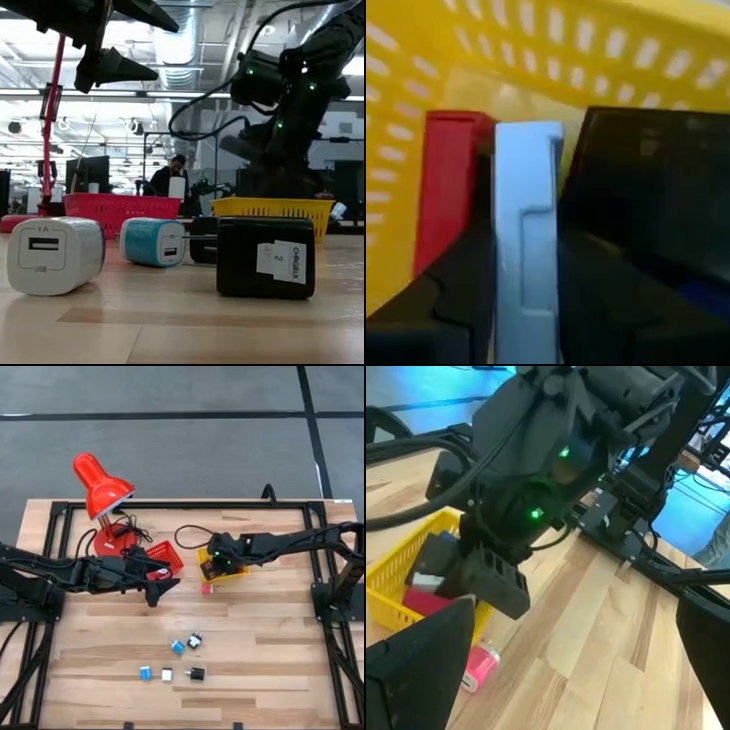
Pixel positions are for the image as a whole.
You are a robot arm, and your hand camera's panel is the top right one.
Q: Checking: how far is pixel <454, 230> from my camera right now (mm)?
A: 103
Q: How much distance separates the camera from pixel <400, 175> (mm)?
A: 135
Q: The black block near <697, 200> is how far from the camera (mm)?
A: 100
